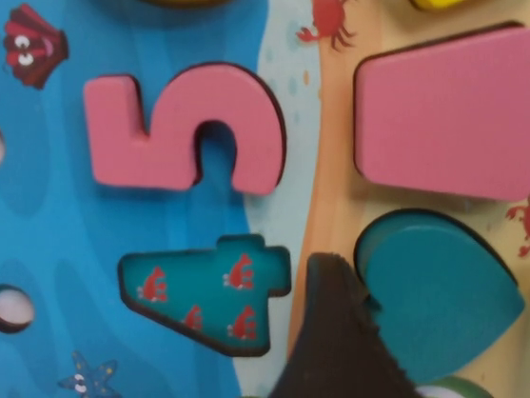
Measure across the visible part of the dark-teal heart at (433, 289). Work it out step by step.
True size ≈ 3.5 cm
Edges: (381, 217), (480, 352)
Size in the image = √((480 - 381)² + (352 - 217)²) = 167 px
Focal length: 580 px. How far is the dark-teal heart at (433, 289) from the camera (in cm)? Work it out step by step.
Depth = focal length · true size / size in the image = 580 · 3.5 / 167 = 12.2 cm
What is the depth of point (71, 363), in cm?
13.4
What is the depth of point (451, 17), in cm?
11.1
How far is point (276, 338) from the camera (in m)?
0.131
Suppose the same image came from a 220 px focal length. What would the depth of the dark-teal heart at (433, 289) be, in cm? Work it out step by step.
Depth = focal length · true size / size in the image = 220 · 3.5 / 167 = 4.6 cm
